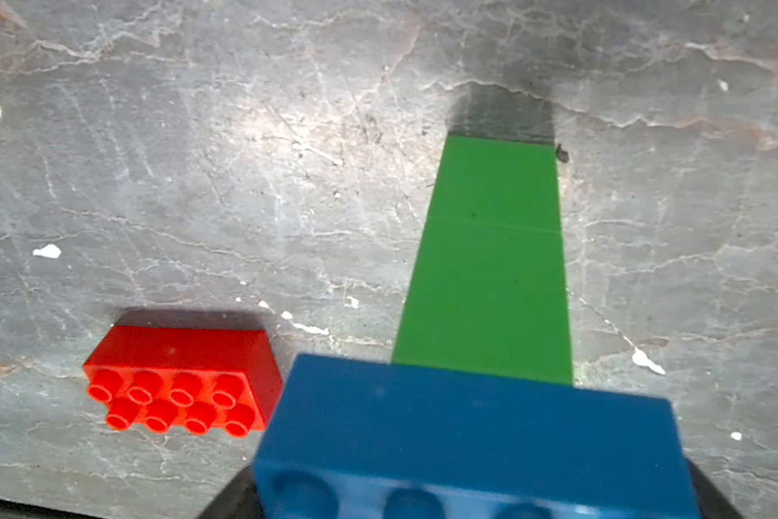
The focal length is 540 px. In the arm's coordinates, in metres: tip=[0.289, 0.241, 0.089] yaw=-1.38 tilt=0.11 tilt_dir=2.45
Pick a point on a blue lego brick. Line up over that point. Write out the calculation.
Blue lego brick: at (501, 493)
Spot straight below the gripper: (471, 488)
Offset right in the picture ≈ 0.005 m
Offset up in the picture ≈ 0.021 m
Picture right, in the arm's axes = (cos(yaw), sin(yaw)) = (cos(-1.38), sin(-1.38)) = (0.190, -0.982)
Picture up, in the arm's axes = (-sin(yaw), cos(yaw)) = (0.982, 0.190)
Move = offset right × picture right + offset up × picture up = 0.005 × (0.190, -0.982) + 0.021 × (0.982, 0.190) = (0.022, -0.001) m
New position = tip + move = (0.289, 0.241) + (0.022, -0.001) = (0.311, 0.240) m
Distance to move = √(0.022² + (-0.001)²) = 0.022 m
Lined up to begin with (within 0.02 m)? 0.022 ≥ 0.02, so no
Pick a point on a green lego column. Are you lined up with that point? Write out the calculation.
Green lego column: at (485, 311)
Spot straight below the gripper: (471, 488)
Offset right in the picture ≈ 0.001 m
Offset up in the picture ≈ 0.021 m
Picture right, in the arm's axes = (cos(yaw), sin(yaw)) = (cos(-1.38), sin(-1.38)) = (0.190, -0.982)
Picture up, in the arm's axes = (-sin(yaw), cos(yaw)) = (0.982, 0.190)
Move = offset right × picture right + offset up × picture up = 0.001 × (0.190, -0.982) + 0.021 × (0.982, 0.190) = (0.021, 0.003) m
New position = tip + move = (0.289, 0.241) + (0.021, 0.003) = (0.310, 0.244) m
Distance to move = √(0.021² + 0.003²) = 0.021 m
Lined up (within 0.02 m)? 0.021 ≥ 0.02, so no
